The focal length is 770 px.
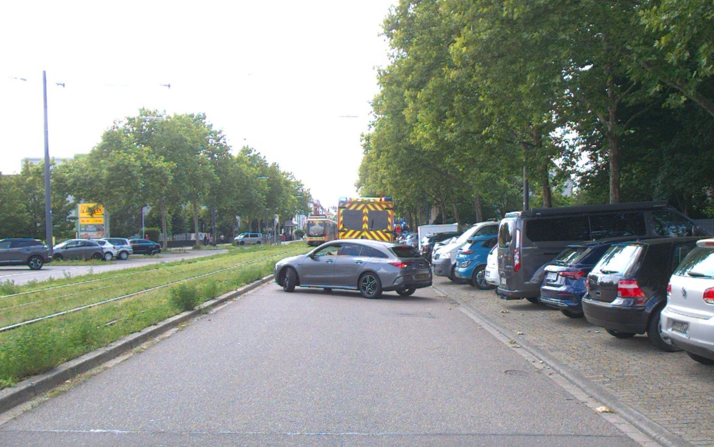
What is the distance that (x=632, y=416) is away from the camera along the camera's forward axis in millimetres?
6577

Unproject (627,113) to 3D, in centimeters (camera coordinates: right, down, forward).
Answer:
(1142, -443, 3191)

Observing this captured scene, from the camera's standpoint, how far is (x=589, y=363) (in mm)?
9159

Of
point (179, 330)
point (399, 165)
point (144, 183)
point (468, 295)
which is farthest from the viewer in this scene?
point (144, 183)

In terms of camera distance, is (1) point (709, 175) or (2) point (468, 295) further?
(1) point (709, 175)

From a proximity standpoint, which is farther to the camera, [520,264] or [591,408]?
[520,264]

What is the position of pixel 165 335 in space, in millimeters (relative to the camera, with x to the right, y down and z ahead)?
(-2835, 1594, 11568)

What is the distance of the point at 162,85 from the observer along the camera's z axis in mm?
21275

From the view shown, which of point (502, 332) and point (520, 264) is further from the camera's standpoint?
point (520, 264)

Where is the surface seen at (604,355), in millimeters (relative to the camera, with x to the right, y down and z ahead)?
(3190, 1623, 9685)

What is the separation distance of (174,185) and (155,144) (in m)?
4.00

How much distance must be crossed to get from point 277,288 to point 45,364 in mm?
14107

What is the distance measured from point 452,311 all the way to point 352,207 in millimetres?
13732

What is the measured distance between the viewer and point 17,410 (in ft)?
22.4

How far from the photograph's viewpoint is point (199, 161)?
258 ft

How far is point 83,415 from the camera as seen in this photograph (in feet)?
21.6

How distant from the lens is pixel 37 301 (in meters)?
18.1

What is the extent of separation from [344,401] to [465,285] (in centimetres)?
1676

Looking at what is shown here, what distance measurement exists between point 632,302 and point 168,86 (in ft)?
49.9

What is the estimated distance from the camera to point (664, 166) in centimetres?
2693

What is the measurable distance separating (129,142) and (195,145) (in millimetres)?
13387

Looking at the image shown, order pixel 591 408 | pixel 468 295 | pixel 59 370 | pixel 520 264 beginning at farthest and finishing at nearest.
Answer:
1. pixel 468 295
2. pixel 520 264
3. pixel 59 370
4. pixel 591 408

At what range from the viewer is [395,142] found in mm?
57671
